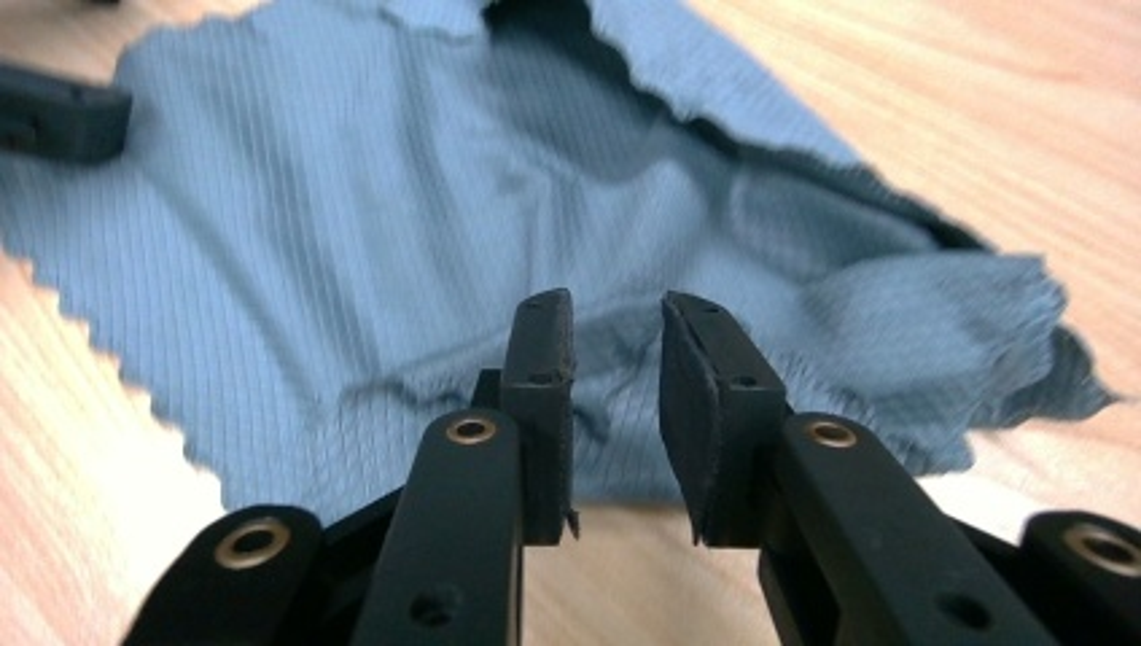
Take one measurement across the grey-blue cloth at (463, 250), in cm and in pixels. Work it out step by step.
Real span ≈ 21.8 cm
Edges: (38, 275), (947, 222)
Span in the image = √((947 - 38)² + (275 - 222)²) = 911 px
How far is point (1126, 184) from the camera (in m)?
0.158
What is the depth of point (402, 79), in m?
0.173
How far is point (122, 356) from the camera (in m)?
0.140
